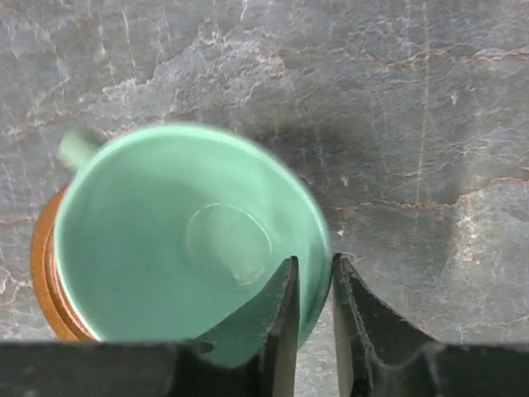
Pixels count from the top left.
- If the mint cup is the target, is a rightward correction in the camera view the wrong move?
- Yes
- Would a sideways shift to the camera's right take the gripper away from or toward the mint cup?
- Away from
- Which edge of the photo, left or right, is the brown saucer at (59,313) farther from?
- Right
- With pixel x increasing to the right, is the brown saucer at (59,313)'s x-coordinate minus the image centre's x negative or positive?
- Negative
